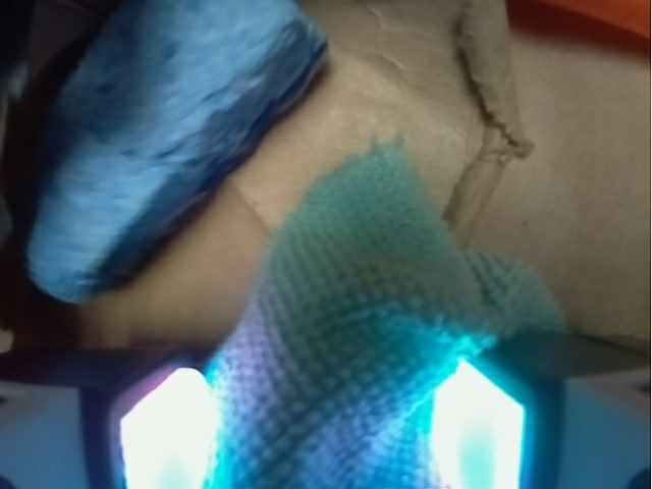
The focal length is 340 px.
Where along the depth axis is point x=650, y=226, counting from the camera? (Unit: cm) 7.4 cm
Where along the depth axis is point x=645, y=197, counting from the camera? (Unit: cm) 7.4 cm
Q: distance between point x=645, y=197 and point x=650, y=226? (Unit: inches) 0.3 in
